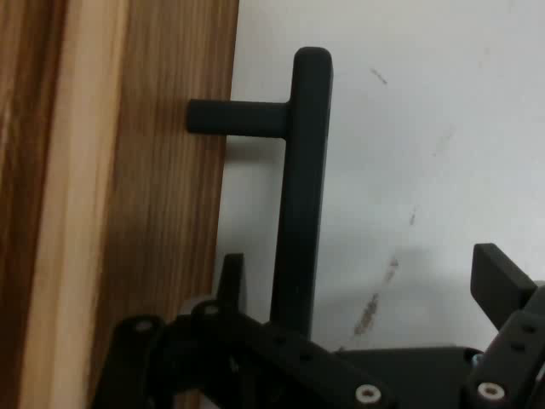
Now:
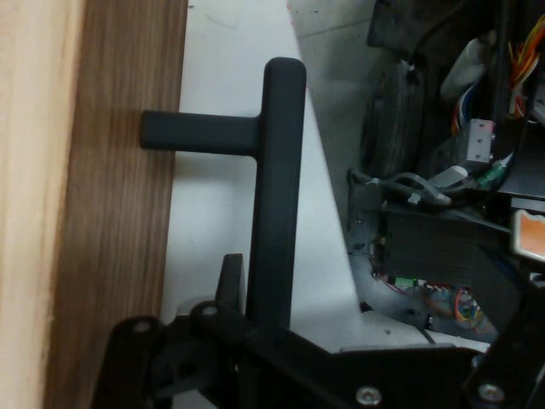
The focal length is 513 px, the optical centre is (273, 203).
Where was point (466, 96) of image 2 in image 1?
out of view
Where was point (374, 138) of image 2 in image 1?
out of view
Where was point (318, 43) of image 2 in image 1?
out of view
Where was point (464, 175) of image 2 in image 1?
out of view
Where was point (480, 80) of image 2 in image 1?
out of view
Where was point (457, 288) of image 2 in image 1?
out of view
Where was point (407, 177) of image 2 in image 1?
out of view
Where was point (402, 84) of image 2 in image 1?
out of view
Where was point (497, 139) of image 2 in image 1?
out of view
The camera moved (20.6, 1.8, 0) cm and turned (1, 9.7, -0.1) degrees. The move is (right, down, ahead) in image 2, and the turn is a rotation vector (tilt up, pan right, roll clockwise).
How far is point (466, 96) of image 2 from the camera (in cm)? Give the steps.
Match in image 1: out of view, so can't triangulate
Estimated depth: about 54.2 cm
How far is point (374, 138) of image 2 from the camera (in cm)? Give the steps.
Match in image 1: out of view, so can't triangulate
Estimated depth: about 62.2 cm
